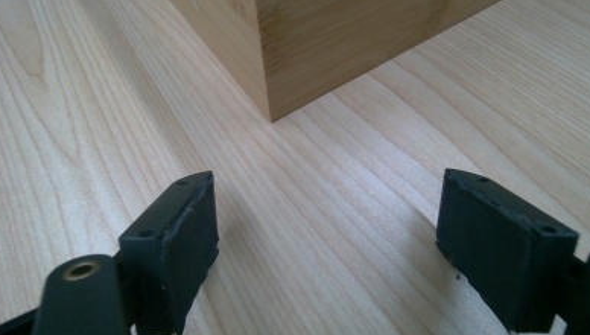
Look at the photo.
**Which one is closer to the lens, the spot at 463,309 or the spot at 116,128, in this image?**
The spot at 463,309

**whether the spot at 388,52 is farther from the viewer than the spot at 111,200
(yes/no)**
Yes

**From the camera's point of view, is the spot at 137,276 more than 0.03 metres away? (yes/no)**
Yes

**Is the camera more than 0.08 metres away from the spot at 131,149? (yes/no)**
Yes

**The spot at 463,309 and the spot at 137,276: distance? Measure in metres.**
0.085 metres

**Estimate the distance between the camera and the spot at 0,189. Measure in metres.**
0.115 metres

